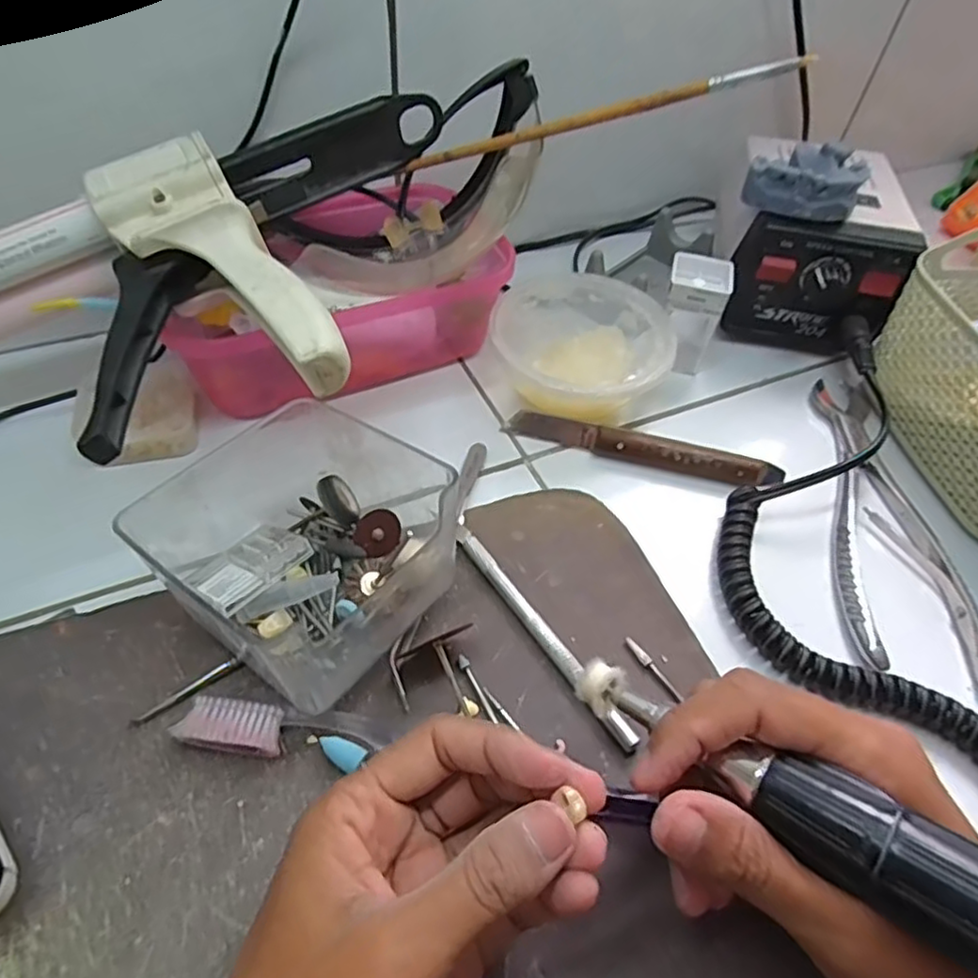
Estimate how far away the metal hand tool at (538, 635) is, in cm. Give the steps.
Opposite edges: (458, 529), (635, 749)
Real size across the line of sight ≈ 12.4 cm
Size in the image = √((635 − 458)² + (749 − 529)²) = 282 px
Focal length ≈ 650 px
Depth = focal length × real size ÷ size in the image = 650 × 12.4 ÷ 282 = 28.6 cm
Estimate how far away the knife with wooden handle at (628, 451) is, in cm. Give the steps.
Opposite edges: (510, 419), (782, 480)
Real size across the line of sight ≈ 15.2 cm
Size in the image = √((782 − 510)² + (480 − 419)²) = 279 px
Depth = focal length × real size ÷ size in the image = 650 × 15.2 ÷ 279 = 35.4 cm
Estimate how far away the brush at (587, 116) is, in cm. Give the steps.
Opposite edges: (405, 168), (817, 59)
Real size across the line of sight ≈ 20.6 cm
Size in the image = √((817 − 405)² + (168 − 59)²) = 426 px
Depth = focal length × real size ÷ size in the image = 650 × 20.6 ÷ 426 = 31.4 cm
